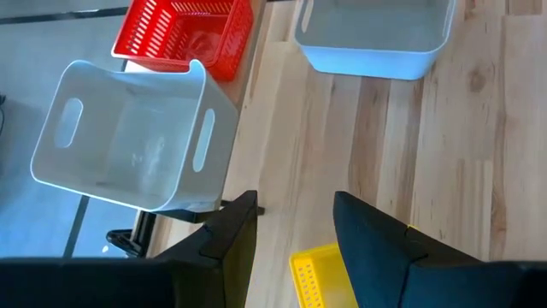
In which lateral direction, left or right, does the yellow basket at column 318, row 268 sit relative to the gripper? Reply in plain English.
Confirmed: right.
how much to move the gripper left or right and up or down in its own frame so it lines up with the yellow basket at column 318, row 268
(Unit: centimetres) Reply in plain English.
The alignment correction needed for the yellow basket at column 318, row 268 in the gripper's frame is 4.8 cm to the right and 22.1 cm down.
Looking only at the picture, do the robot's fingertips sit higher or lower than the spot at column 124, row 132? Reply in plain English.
In the picture, the robot's fingertips appear lower than the spot at column 124, row 132.
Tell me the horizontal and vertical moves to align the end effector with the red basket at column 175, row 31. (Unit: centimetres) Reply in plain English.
15.4 cm to the left and 8.9 cm up should do it.
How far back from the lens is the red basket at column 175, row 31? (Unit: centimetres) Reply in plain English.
Close to 39.1 cm.
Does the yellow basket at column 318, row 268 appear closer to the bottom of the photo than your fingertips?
Yes.
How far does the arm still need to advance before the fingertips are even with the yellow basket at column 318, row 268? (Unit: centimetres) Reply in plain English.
Close to 21.0 cm.
